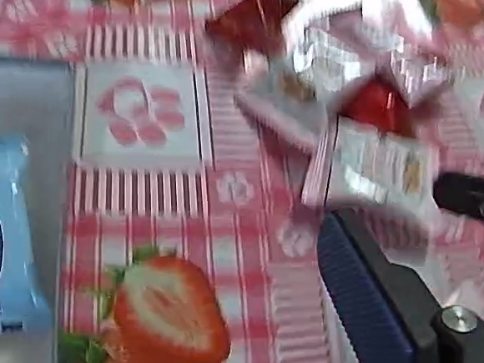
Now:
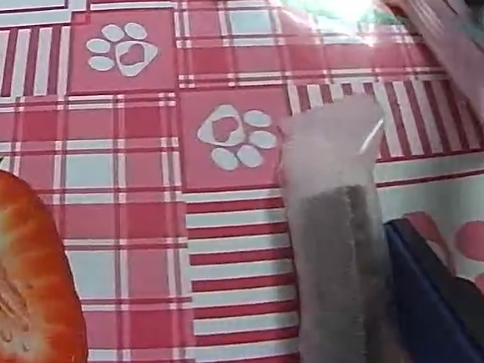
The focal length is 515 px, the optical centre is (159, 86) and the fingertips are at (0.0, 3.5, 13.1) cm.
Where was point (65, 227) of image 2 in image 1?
[215, 284]
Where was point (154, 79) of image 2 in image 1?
[253, 207]
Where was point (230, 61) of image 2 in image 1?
[290, 196]
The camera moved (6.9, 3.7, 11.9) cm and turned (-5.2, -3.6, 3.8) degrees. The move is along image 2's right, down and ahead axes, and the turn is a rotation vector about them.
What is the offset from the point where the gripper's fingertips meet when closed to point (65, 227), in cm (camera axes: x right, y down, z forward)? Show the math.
Match in image 1: (215, 284)
Lens distortion: large, but it mostly cancels out here
Corrected for the turn = (215, 284) rotated by (5.2, 3.6, -3.8) degrees = (257, 229)
Disparity in x = 257 - 65 = 192 px
Pixels from centre = 257 - 159 = 98 px
Depth = (focal length * move right - pixels from centre * move ahead) / disparity = (515 * 6.9 - 98 * 11.9) / 192 = (3553.5 - 1166.2) / 192 = 2387.3 / 192 = 12.4 cm
Right of the camera ≈ -2.4 cm
Down from the camera ≈ 3.5 cm
From the fingertips = (right, down, depth) - fingertips = (-2.4, 3.5, 12.4) - (0.0, 3.5, 13.1) = (-2.4, 0.0, -0.7) cm
Would the fingertips close on that exact spot? maybe
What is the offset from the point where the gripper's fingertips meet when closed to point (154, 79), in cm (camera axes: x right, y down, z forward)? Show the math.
Match in image 1: (253, 207)
Lens distortion: small
Corrected for the turn = (253, 207) rotated by (5.2, 3.6, -3.8) degrees = (291, 152)
Disparity in x = 291 - 154 = 137 px
Pixels from centre = 291 - 159 = 132 px
Depth = (focal length * move right - pixels from centre * move ahead) / disparity = (515 * 6.9 - 132 * 11.9) / 137 = (3553.5 - 1570.8) / 137 = 1982.7 / 137 = 14.5 cm
Right of the camera = (x - centre x) * depth / focal length = (154 - 159) * 14.5 / 515 = -0.1 cm
Down from the camera = (y - centre y) * depth / focal length = (79 - 86) * 14.5 / 515 = -0.2 cm
From the fingertips = (right, down, depth) - fingertips = (-0.1, -0.2, 14.5) - (0.0, 3.5, 13.1) = (-0.1, -3.7, 1.4) cm
Would the fingertips close on that exact spot? no
